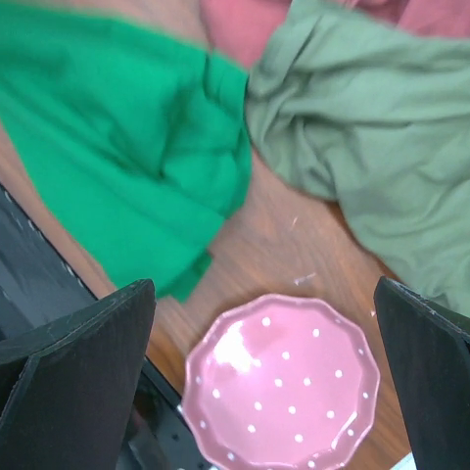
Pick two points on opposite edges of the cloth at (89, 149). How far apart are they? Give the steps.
Real span ≈ 18.6 cm
Edge pixels: (69, 232), (122, 21)
Span in pixels = sqrt((122 - 69)^2 + (232 - 21)^2) = 218 px
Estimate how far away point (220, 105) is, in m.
0.35
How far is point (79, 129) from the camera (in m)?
0.30
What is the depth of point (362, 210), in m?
0.36
